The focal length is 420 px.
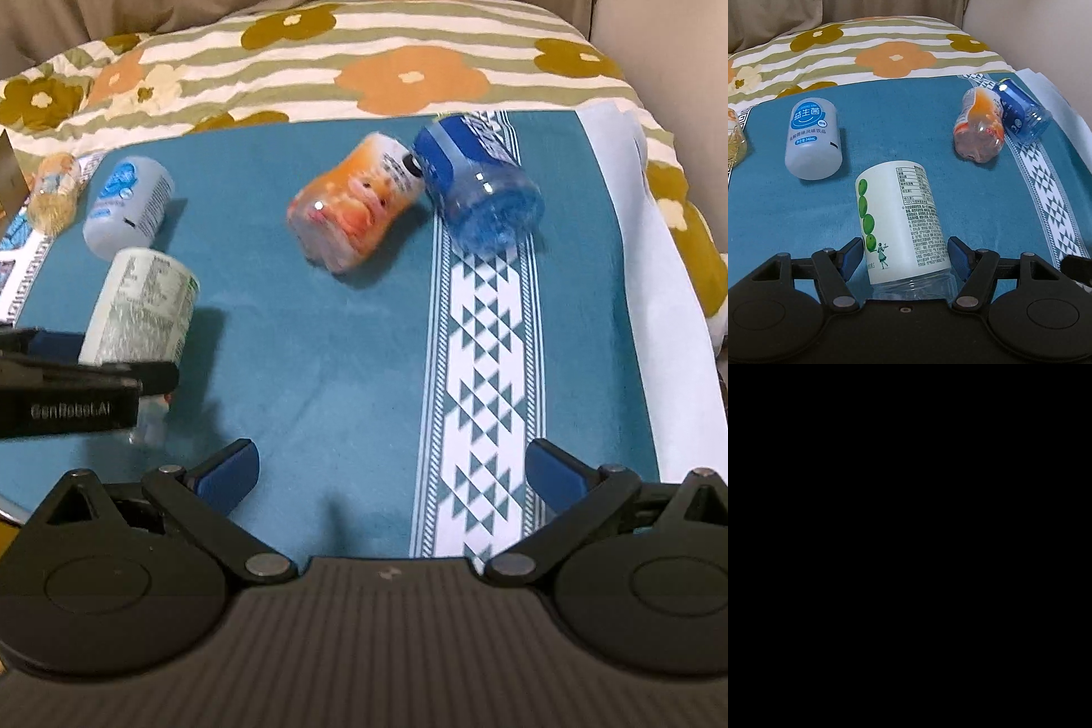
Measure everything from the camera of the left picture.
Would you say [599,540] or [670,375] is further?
[670,375]

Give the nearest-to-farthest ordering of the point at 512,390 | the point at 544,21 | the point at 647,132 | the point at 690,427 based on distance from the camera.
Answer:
1. the point at 690,427
2. the point at 512,390
3. the point at 647,132
4. the point at 544,21

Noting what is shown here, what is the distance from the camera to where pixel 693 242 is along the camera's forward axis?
1.274 ft

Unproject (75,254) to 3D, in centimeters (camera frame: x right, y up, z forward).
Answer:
(-28.0, 10.2, 32.3)

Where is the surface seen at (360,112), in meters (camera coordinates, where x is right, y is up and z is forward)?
(-0.010, 0.423, 0.613)

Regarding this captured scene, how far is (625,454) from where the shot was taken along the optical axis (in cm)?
20.0

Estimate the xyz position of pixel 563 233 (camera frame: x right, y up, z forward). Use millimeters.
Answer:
(144, 94, 268)

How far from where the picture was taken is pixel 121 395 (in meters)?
0.15

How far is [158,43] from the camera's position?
88.5 cm

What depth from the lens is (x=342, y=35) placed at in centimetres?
72.4

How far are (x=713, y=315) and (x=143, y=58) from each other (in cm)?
149.4

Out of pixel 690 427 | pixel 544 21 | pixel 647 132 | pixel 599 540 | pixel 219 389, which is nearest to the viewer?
pixel 599 540

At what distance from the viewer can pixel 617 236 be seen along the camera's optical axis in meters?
0.26

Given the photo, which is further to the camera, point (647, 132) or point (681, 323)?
point (647, 132)

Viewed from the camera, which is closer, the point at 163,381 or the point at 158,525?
the point at 158,525

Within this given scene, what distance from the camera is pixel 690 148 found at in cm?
56.3

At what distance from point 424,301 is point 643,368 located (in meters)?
0.14

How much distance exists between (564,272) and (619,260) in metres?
0.05

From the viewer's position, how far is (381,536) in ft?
0.69

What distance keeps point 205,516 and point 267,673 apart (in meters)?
0.04

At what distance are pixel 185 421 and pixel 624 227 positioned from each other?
328 mm

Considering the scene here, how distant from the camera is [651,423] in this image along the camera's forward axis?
182 mm

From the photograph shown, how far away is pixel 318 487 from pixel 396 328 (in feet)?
0.35
